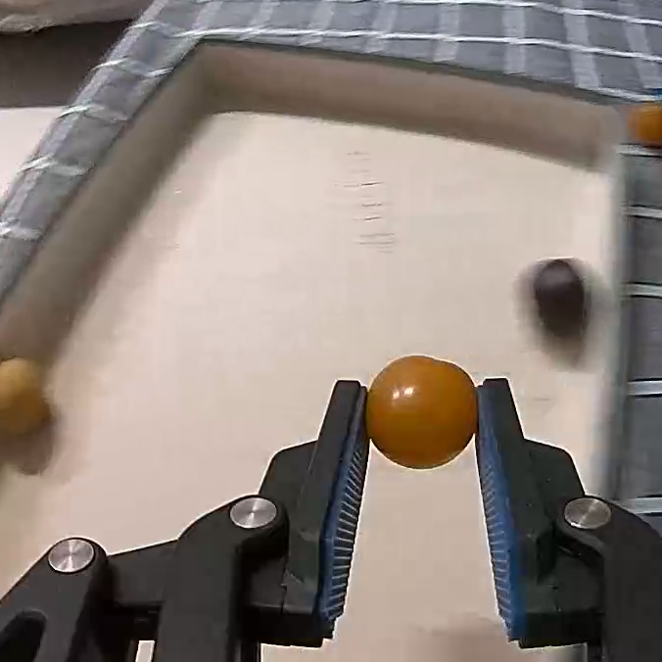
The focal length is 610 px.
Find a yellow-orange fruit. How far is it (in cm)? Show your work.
Location: (421, 412)
Opposite edges: (421, 355), (421, 469)
Size in pixels = 469 − 355 = 114 px
True size ≈ 2.2 cm
Distance = focal length × true size ÷ size in pixels = 610 × 2.2 ÷ 114 = 11.8 cm
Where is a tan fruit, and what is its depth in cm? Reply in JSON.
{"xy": [13, 396], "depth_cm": 16.9}
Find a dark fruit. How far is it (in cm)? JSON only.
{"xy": [559, 296], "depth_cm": 20.1}
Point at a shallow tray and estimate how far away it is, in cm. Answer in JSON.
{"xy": [219, 72], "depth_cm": 28.5}
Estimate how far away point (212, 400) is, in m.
0.193
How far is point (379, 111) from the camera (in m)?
0.280
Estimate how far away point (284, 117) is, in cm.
28.4
